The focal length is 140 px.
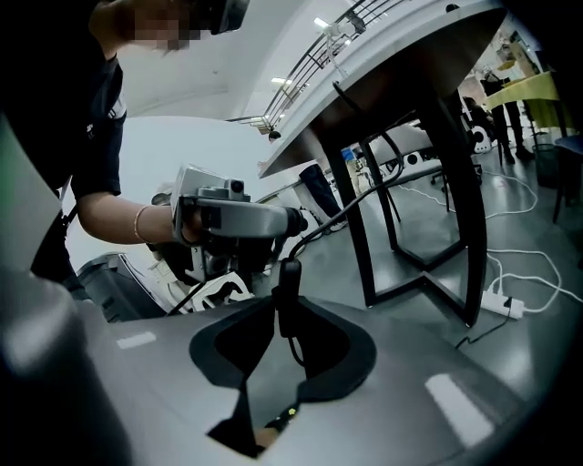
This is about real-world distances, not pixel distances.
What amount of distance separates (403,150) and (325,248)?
1095 mm

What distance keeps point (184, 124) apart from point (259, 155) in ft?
4.164

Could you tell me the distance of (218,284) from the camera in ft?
2.847

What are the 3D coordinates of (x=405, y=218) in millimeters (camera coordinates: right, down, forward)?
(1038, -93, 990)

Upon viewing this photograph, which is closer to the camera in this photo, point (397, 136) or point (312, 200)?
point (397, 136)

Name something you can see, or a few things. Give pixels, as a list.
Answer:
- glossy grey floor [528, 210]
- white power strip [503, 305]
- black table leg [467, 202]
- thin black cord [292, 347]

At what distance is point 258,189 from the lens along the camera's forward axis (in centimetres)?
200.4

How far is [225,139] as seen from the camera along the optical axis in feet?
5.845

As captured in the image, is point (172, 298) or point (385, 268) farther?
point (172, 298)

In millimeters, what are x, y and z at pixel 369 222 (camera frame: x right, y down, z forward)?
(878, -75, 1350)

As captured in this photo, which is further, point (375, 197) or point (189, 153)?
point (375, 197)

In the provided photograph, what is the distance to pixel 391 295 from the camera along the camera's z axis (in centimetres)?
51.3

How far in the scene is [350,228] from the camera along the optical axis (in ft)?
1.522

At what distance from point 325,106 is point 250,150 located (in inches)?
86.44

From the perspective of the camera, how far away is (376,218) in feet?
4.344

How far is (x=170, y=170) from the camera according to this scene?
135.2cm

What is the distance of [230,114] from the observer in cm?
461.4

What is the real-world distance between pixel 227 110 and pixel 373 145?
6.402 m
